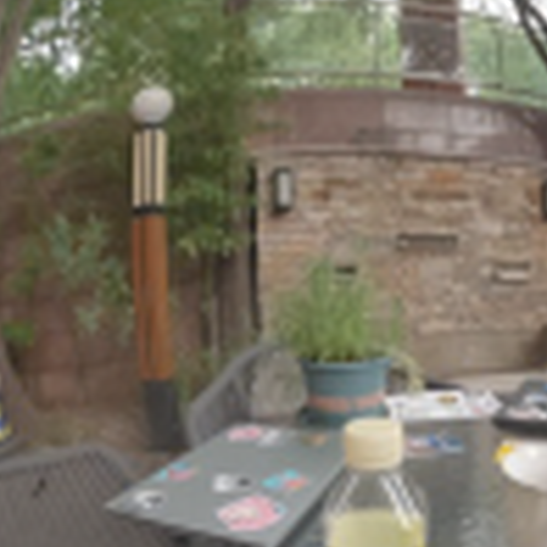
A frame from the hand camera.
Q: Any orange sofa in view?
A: No
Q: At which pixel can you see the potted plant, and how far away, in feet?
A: [337, 332], 2.3 feet
